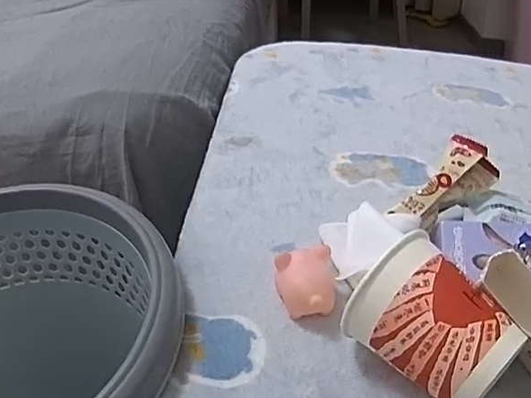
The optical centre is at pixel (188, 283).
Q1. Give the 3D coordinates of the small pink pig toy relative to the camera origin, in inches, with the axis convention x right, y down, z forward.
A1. (2.5, 0.0, 12.3)

